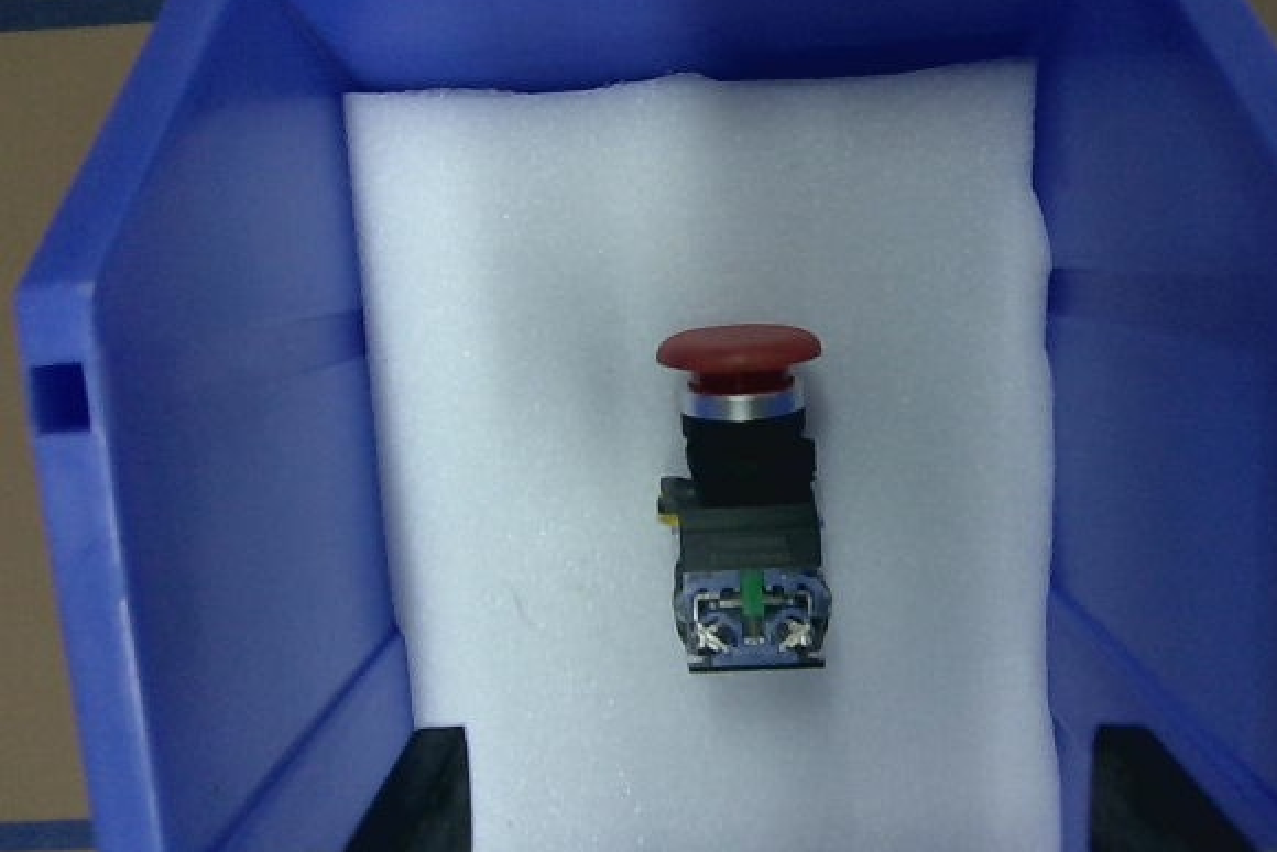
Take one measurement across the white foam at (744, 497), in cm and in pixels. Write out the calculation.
True span ~ 17.1 cm
Opposite edges: (388, 515), (1052, 482)
Span in pixels = sqrt((1052 - 388)**2 + (515 - 482)**2) = 665 px
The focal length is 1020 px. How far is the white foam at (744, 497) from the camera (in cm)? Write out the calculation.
Distance = focal length * true span / span in pixels = 1020 * 17.1 / 665 = 26.2 cm
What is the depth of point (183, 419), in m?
0.181
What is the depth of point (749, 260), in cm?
25.4
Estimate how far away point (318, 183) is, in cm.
23.6
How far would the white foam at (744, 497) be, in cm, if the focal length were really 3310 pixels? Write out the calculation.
Distance = focal length * true span / span in pixels = 3310 * 17.1 / 665 = 85.1 cm
